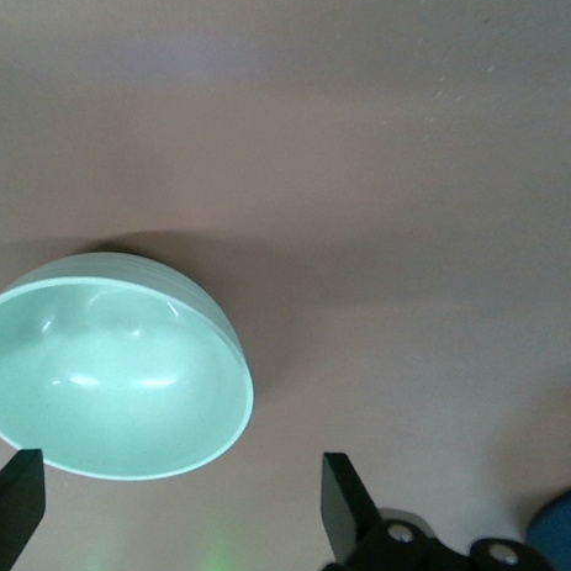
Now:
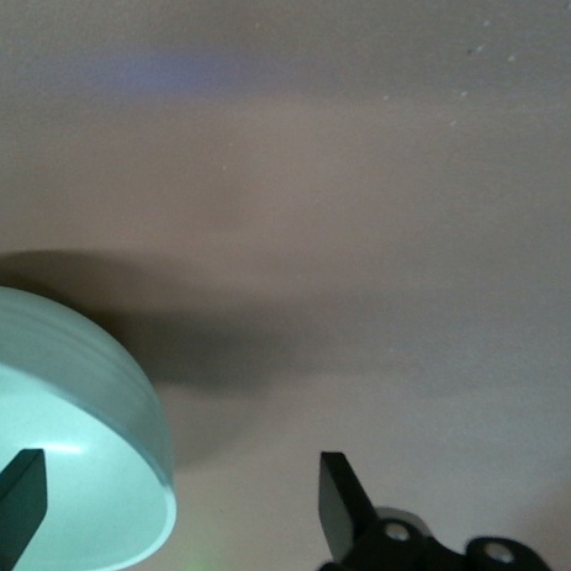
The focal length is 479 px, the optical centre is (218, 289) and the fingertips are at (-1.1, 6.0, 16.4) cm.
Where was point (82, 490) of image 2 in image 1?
[163, 417]
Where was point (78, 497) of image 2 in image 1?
[163, 421]
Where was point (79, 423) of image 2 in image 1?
[167, 362]
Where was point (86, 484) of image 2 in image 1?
[167, 412]
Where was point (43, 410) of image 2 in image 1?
[144, 350]
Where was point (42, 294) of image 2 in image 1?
[149, 260]
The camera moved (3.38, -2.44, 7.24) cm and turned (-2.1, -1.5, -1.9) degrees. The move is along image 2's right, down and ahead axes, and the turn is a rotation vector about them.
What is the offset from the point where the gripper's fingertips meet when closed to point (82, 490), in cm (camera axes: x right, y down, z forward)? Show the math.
In image 1: (163, 417)
Lens distortion: small
With the camera's turn undone = (163, 417) rotated by (2.1, 1.5, 1.9) degrees = (172, 396)
Disparity in y = 396 - 490 = -94 px
Pixels from centre = 396 - 289 = 107 px
Depth = (focal length * move down - pixels from centre * move ahead) / disparity = (479 * (-2.44) - 107 * 7.24) / (-94) = (-1168.76 - 774.68) / (-94) = -1943.44 / (-94) = 20.7 cm
Right of the camera = (x - centre x) * depth / focal length = (82 - 218) * 20.7 / 479 = -5.9 cm
Down from the camera = (y - centre y) * depth / focal length = (490 - 289) * 20.7 / 479 = 8.7 cm
From the fingertips = (right, down, depth) - fingertips = (-5.9, 8.7, 20.7) - (-1.1, 6.0, 16.4) = (-4.8, 2.7, 4.3) cm
Would the fingertips close on that exact spot? no
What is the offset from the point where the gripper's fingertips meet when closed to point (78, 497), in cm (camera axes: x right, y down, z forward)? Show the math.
In image 1: (163, 421)
Lens distortion: small
With the camera's turn undone = (163, 421) rotated by (2.1, 1.5, 1.9) degrees = (172, 400)
Disparity in y = 400 - 497 = -97 px
Pixels from centre = 400 - 289 = 111 px
Depth = (focal length * move down - pixels from centre * move ahead) / disparity = (479 * (-2.44) - 111 * 7.24) / (-97) = (-1168.76 - 803.64) / (-97) = -1972.4 / (-97) = 20.3 cm
Right of the camera = (x - centre x) * depth / focal length = (78 - 218) * 20.3 / 479 = -5.9 cm
Down from the camera = (y - centre y) * depth / focal length = (497 - 289) * 20.3 / 479 = 8.8 cm
From the fingertips = (right, down, depth) - fingertips = (-5.9, 8.8, 20.3) - (-1.1, 6.0, 16.4) = (-4.8, 2.8, 3.9) cm
Would the fingertips close on that exact spot? no
